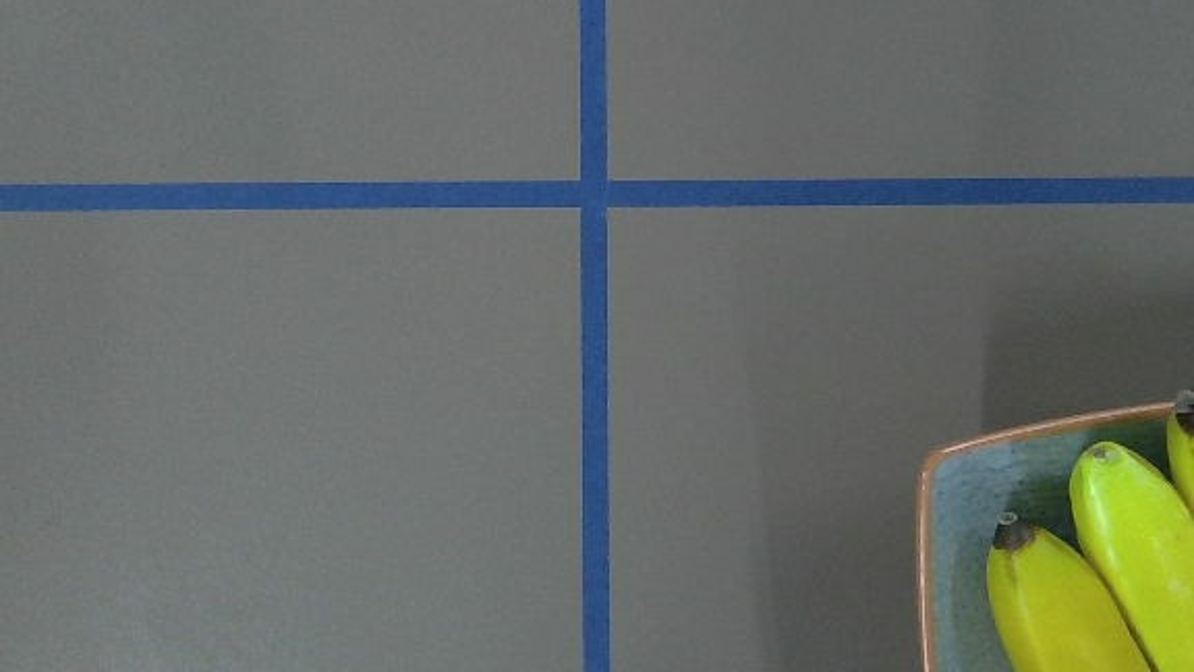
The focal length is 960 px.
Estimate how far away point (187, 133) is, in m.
0.37
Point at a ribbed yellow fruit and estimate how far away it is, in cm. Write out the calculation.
Location: (1081, 664)
Opposite edges: (1009, 661), (1115, 603)
Apparent size = sqrt((1115 - 1009)^2 + (661 - 603)^2) = 121 px
Physical size ≈ 3.8 cm
Distance from the camera = focal length * physical size / apparent size = 960 * 3.8 / 121 = 30.1 cm
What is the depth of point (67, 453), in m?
0.37
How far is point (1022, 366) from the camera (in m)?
0.37
